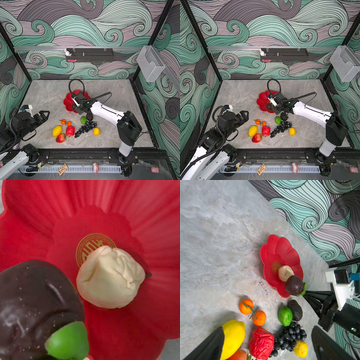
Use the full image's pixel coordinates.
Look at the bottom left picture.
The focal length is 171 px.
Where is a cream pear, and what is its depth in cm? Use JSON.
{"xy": [108, 277], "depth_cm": 16.2}
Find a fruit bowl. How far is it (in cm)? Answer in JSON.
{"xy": [81, 185], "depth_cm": 22.4}
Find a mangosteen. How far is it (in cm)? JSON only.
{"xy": [29, 311], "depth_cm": 7.9}
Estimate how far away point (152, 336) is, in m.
0.188
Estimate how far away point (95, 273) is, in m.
0.168
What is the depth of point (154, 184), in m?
0.217
